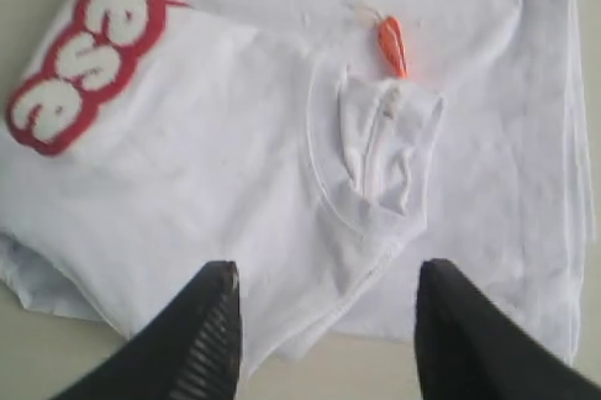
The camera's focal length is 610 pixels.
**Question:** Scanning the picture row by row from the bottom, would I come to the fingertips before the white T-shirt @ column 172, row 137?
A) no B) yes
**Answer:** B) yes

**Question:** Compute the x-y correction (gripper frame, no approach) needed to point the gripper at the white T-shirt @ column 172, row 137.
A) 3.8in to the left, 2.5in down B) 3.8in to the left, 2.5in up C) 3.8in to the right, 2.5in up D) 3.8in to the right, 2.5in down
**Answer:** A) 3.8in to the left, 2.5in down

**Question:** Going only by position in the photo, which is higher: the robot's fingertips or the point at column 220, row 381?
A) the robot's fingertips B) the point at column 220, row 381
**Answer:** A) the robot's fingertips

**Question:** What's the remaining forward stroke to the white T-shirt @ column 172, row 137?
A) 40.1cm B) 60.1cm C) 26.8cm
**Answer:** C) 26.8cm

